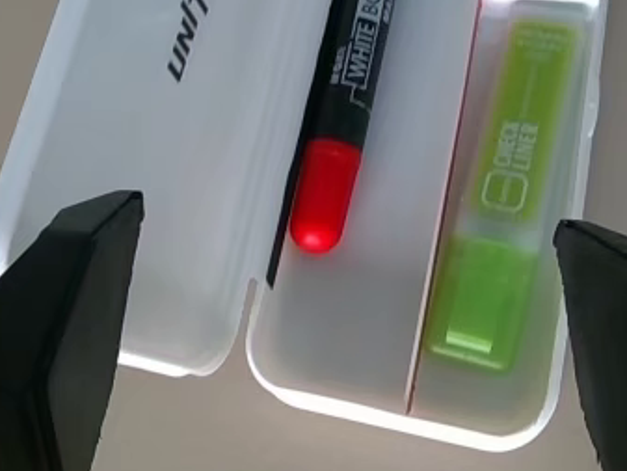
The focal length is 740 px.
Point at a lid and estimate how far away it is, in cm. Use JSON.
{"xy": [173, 75], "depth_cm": 19.7}
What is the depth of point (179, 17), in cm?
19.8
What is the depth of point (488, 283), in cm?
20.5
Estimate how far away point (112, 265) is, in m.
0.11
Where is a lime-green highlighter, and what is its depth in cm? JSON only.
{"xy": [482, 280], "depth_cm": 20.5}
